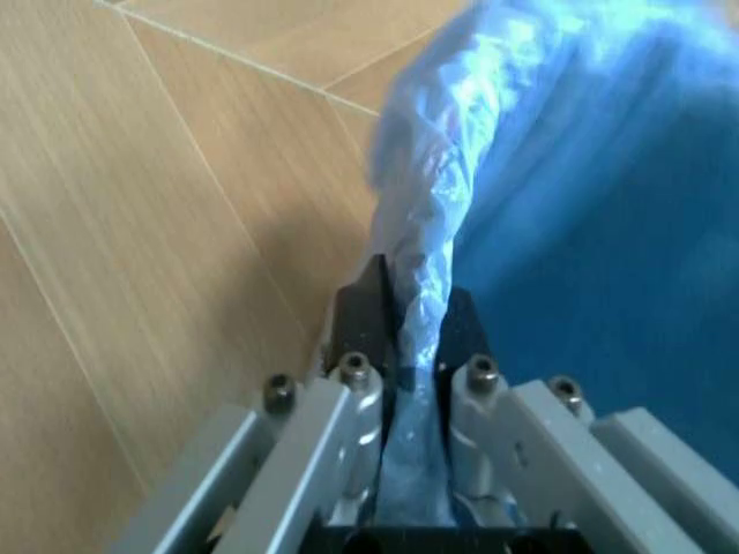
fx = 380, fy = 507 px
[INFO] pixel column 96, row 373 depth value: 10.5 inches
[INFO] nearer item, pixel column 137, row 149 vs pixel column 249, row 100: Pixel column 137, row 149
[INFO] further back: pixel column 39, row 388 or pixel column 348, row 82: Pixel column 348, row 82
[INFO] camera depth of pixel column 51, row 225: 11.2 inches
[INFO] pixel column 291, row 237 camera depth: 13.8 inches
